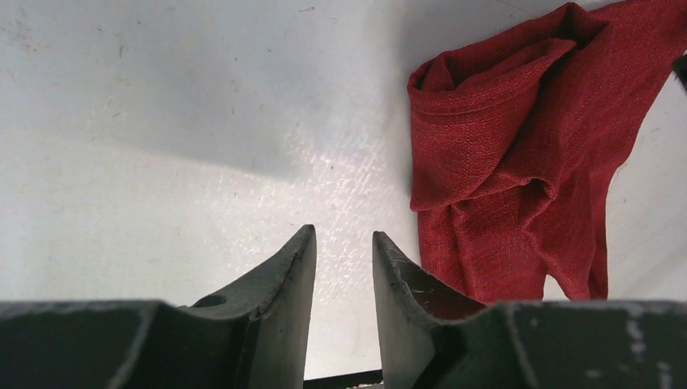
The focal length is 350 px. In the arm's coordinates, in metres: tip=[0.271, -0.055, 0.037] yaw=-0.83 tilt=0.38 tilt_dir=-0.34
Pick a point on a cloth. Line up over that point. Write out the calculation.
Cloth: at (531, 101)
Where the gripper would land: (321, 196)
Error right in the image ~ 0.078 m
Error up in the image ~ 0.051 m
Image right, in the arm's axes = (cos(yaw), sin(yaw)) = (cos(-0.83), sin(-0.83)) = (0.675, -0.738)
Image up, in the arm's axes = (-sin(yaw), cos(yaw)) = (0.738, 0.675)
Move = error right * image right + error up * image up = 0.078 * (0.675, -0.738) + 0.051 * (0.738, 0.675) = (0.090, -0.023) m
Goal = tip + move = (0.271, -0.055) + (0.090, -0.023) = (0.361, -0.078) m
Length of the move = sqrt(0.090**2 + (-0.023)**2) = 0.093 m
Lined up before moving (within 0.02 m)? 0.093 >= 0.02, so no
